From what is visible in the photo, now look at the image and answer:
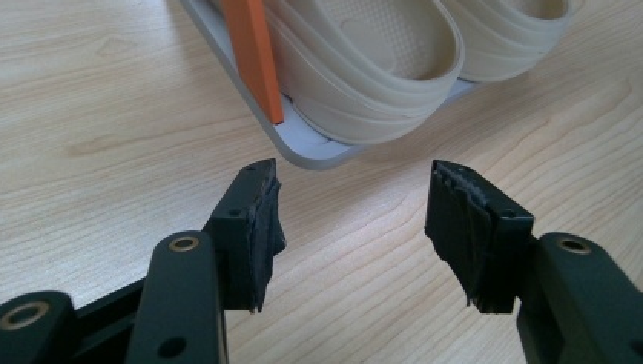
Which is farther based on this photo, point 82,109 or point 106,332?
point 82,109

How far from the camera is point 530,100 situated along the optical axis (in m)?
0.27

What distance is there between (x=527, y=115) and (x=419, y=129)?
10.1 centimetres

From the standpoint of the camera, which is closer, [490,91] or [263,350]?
[263,350]

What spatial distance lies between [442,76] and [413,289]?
109 millimetres

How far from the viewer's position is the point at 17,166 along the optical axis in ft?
0.49

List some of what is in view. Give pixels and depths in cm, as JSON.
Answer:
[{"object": "orange post", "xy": [252, 56], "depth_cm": 16.3}]

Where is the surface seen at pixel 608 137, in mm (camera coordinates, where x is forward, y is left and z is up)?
(272, -236, 37)

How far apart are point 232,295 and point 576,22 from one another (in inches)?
16.72

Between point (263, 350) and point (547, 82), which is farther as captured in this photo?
point (547, 82)

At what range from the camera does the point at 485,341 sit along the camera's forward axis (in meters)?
0.17

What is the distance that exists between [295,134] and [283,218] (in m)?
0.05

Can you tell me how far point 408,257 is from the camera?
18.2cm

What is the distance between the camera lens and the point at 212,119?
0.18 m

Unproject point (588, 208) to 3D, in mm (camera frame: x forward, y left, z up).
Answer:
(233, -188, -18)

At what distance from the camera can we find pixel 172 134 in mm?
175

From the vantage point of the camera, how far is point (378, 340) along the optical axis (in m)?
0.16

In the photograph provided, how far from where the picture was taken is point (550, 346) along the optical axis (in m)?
0.07
